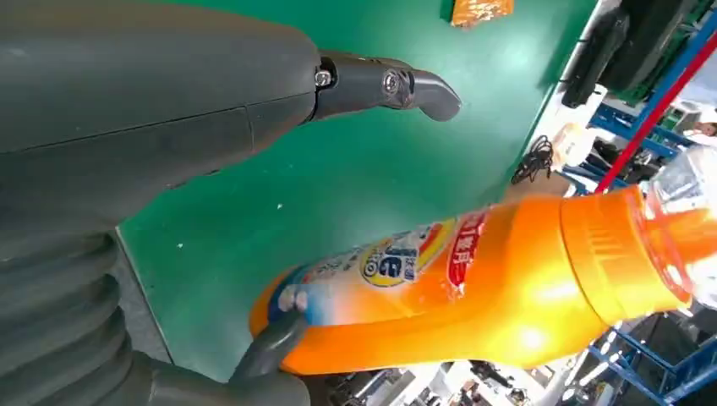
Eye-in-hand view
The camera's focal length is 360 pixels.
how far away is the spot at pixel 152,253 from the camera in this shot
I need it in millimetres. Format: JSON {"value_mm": 271}
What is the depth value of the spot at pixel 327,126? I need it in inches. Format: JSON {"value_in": 12.9}
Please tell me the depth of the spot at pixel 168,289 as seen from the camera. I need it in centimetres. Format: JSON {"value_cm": 30.2}
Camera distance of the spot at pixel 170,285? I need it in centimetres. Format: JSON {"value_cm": 30.1}
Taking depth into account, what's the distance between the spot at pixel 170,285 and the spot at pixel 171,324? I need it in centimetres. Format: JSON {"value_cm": 5.0}
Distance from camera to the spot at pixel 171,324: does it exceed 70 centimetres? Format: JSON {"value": false}
